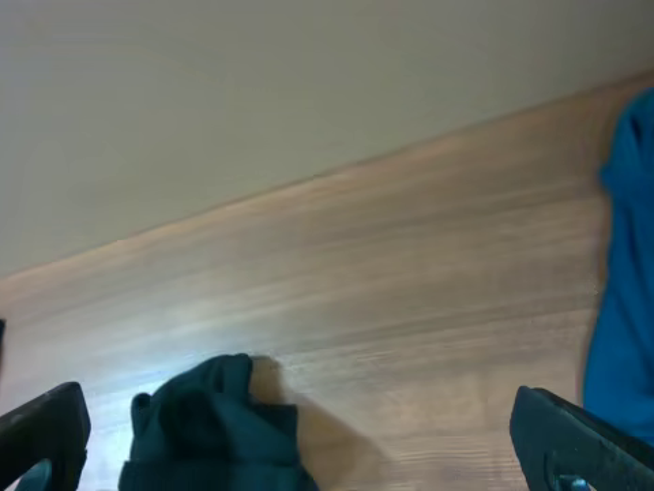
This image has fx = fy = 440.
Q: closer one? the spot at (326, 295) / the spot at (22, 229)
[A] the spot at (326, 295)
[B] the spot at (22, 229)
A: A
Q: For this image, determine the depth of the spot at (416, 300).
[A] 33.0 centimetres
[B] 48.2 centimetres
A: B
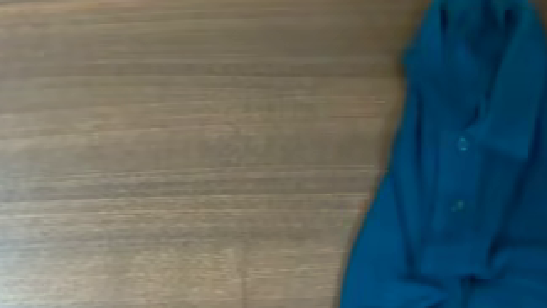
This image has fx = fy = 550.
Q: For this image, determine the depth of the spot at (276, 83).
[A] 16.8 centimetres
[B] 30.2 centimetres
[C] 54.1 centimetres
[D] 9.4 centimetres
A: C
